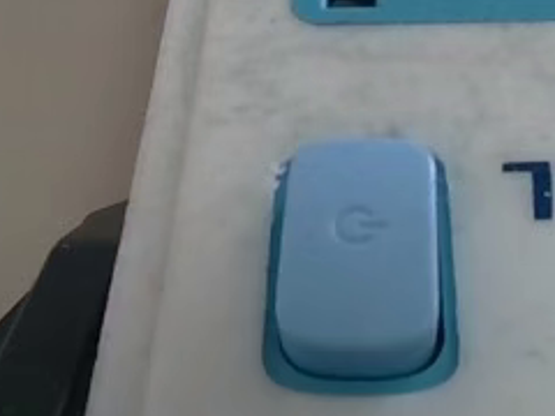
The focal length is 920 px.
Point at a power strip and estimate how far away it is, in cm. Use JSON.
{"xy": [507, 340], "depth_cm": 6.0}
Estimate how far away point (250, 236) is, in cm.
6.6
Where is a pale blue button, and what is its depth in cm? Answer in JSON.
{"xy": [359, 213], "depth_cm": 6.3}
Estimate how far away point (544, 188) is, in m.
0.07
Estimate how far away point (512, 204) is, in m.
0.07
